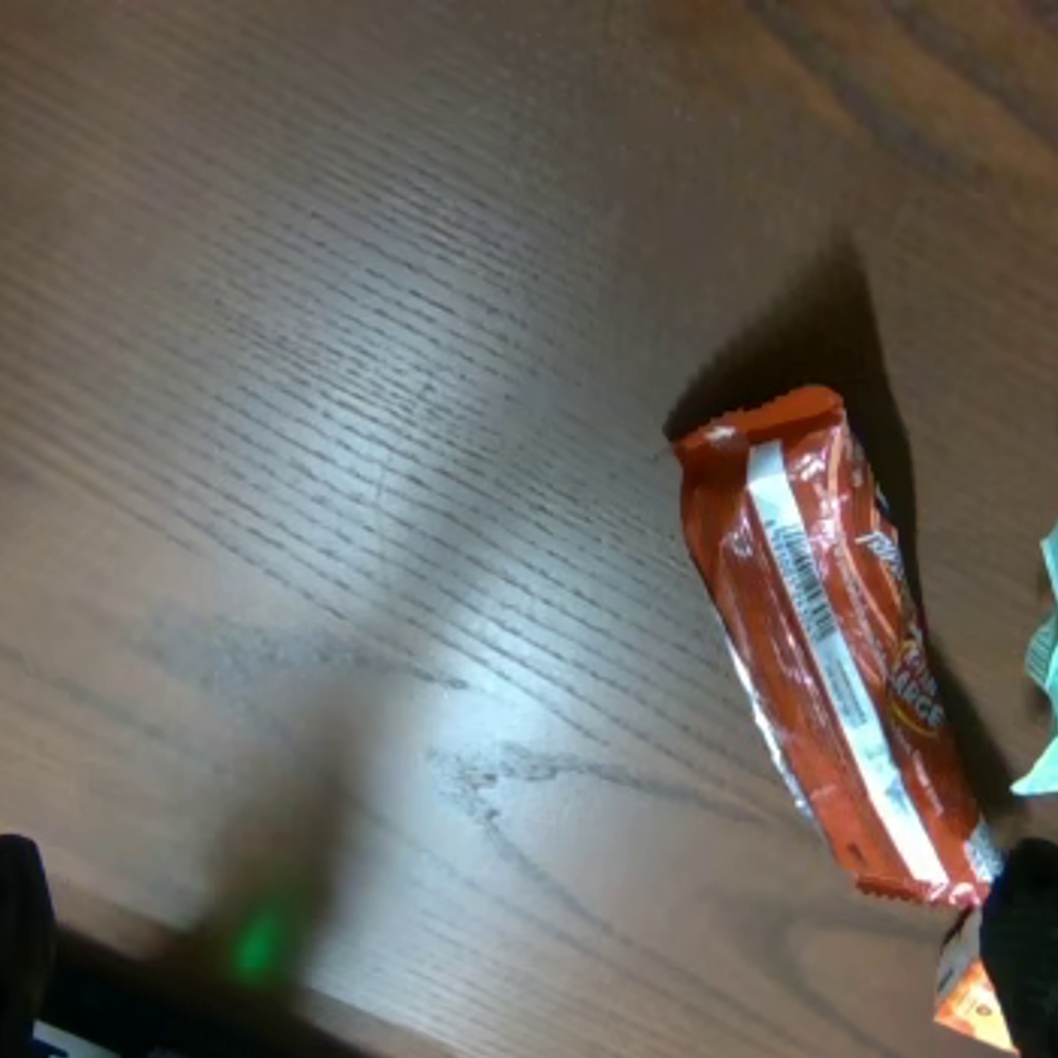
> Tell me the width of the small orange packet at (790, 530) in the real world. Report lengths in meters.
0.046 m
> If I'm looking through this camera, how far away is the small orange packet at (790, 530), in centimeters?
23.4 cm
